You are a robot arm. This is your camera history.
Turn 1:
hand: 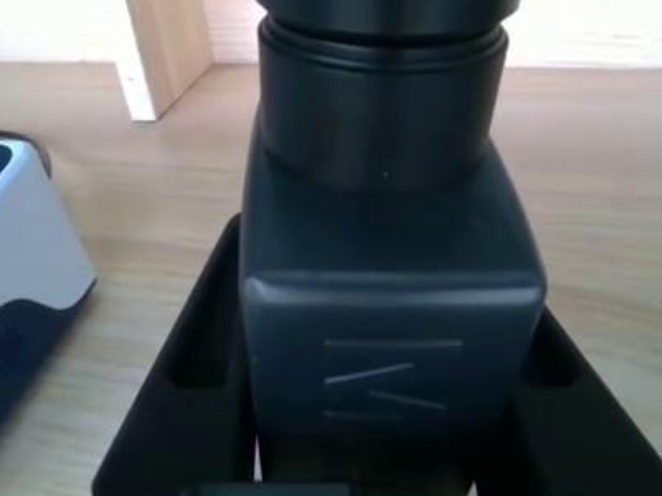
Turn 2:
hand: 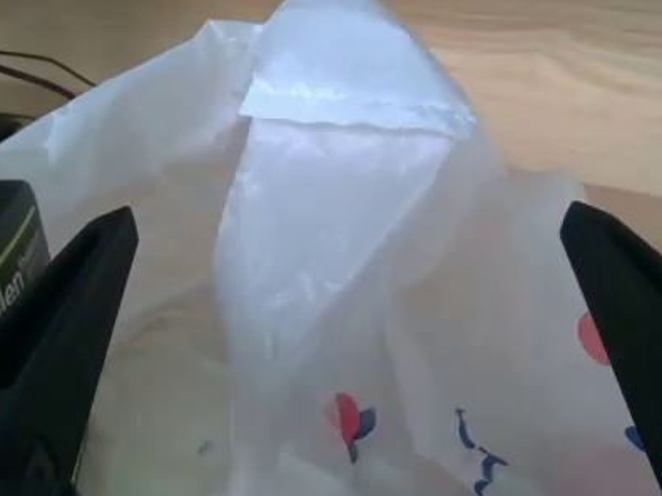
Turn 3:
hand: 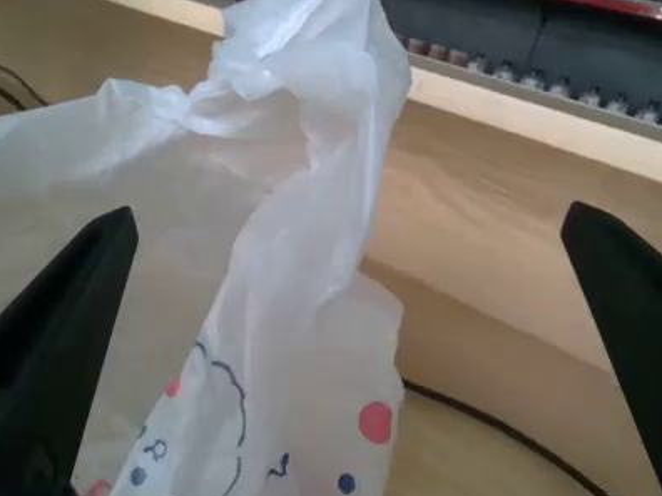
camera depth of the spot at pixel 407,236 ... 44 cm
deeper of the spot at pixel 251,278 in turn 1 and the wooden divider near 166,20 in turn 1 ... the wooden divider near 166,20 in turn 1
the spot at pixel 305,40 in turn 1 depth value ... 7 cm
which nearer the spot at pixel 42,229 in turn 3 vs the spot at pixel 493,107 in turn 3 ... the spot at pixel 42,229 in turn 3
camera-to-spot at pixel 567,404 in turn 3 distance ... 37 cm
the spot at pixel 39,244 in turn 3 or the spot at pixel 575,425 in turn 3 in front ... the spot at pixel 39,244 in turn 3
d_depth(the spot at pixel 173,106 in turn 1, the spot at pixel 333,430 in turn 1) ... 28 cm
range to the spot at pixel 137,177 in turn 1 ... 30 cm
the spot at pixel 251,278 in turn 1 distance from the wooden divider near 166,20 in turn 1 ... 32 cm
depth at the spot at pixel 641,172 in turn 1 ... 27 cm
